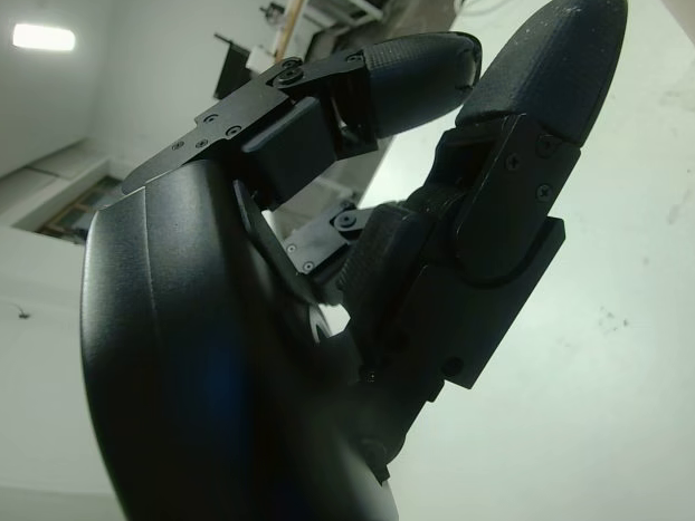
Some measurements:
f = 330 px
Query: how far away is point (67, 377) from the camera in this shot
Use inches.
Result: 51.6 inches
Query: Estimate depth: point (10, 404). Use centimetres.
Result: 114.0 centimetres
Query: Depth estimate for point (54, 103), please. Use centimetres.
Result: 216.4 centimetres
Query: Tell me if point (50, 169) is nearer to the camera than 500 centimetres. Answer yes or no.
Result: yes
